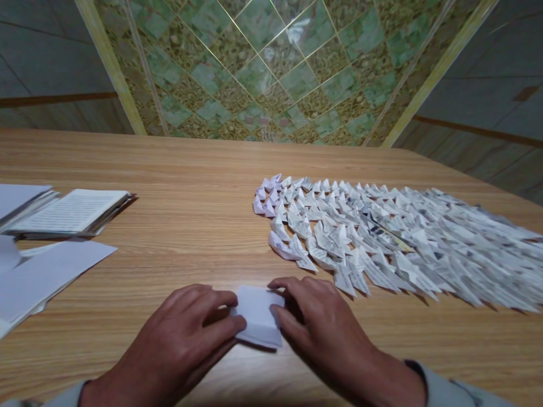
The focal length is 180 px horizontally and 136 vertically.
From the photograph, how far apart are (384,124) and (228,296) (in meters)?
2.717

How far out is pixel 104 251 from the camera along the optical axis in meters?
0.285

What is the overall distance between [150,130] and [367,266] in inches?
105.24

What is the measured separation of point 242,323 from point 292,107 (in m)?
2.307

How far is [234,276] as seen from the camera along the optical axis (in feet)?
0.904

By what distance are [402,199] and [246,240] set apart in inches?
17.95

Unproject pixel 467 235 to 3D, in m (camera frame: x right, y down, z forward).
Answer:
(0.412, 0.089, 0.402)

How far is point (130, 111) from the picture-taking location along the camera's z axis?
1.793 m

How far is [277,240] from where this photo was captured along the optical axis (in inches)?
13.22

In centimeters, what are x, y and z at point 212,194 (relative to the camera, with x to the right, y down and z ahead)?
(-15.3, -3.1, 45.3)

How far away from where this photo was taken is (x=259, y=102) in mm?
1793

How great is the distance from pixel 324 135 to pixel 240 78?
1198 millimetres

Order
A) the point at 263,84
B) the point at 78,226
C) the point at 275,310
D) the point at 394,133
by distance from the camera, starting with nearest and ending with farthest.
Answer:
the point at 275,310
the point at 78,226
the point at 263,84
the point at 394,133

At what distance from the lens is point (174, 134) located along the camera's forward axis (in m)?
2.013

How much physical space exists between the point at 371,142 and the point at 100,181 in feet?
8.938

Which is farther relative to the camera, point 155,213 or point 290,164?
point 290,164

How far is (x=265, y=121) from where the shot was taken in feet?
6.464

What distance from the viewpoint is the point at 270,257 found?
317 millimetres

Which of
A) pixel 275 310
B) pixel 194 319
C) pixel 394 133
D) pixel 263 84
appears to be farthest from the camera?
pixel 394 133

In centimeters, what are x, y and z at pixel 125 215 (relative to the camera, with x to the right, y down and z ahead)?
(-31.2, 3.3, 36.4)

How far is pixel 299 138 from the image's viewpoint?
217.0 cm

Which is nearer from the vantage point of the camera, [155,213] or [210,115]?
[155,213]

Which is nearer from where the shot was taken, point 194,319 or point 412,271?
point 194,319
